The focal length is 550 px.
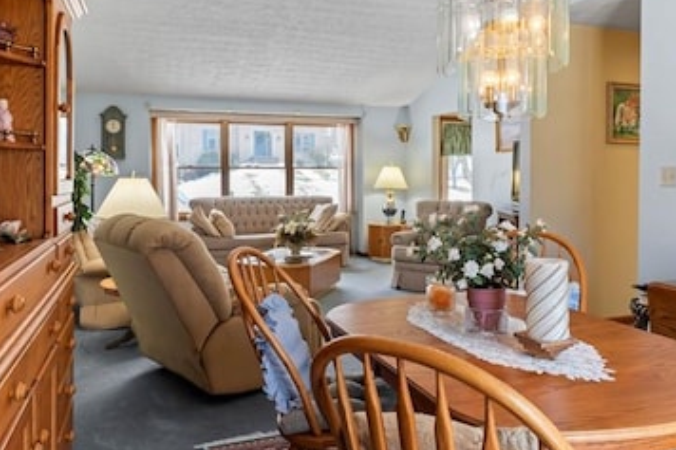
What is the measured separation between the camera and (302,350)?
184 centimetres

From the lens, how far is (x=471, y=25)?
97.8 inches

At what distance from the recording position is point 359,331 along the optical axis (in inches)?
69.1

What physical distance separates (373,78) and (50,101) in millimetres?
5457

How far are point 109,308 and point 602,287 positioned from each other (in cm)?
386

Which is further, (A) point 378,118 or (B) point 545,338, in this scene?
(A) point 378,118

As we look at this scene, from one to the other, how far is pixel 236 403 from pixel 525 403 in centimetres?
245

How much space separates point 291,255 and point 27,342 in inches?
143

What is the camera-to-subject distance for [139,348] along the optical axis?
3767 mm

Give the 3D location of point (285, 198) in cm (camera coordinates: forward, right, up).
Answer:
(747, -70, 39)

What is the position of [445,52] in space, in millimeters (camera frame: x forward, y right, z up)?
(2651, 535, 865)

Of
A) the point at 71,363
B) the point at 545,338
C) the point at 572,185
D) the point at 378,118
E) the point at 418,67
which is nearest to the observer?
the point at 545,338

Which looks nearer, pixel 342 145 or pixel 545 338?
pixel 545 338

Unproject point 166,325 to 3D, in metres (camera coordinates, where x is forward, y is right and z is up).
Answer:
(3.11, -0.94, -0.53)

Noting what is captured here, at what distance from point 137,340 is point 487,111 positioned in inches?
106

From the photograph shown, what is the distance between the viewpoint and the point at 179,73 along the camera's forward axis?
6335 millimetres

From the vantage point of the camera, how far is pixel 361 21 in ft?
18.1

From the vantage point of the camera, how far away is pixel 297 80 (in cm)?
680

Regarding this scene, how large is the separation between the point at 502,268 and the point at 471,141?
5.70 meters

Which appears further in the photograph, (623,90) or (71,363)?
(623,90)

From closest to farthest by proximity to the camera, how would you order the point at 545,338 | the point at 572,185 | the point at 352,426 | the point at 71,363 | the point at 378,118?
the point at 352,426, the point at 545,338, the point at 71,363, the point at 572,185, the point at 378,118

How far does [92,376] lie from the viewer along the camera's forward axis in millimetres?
3420

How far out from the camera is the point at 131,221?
2995 mm
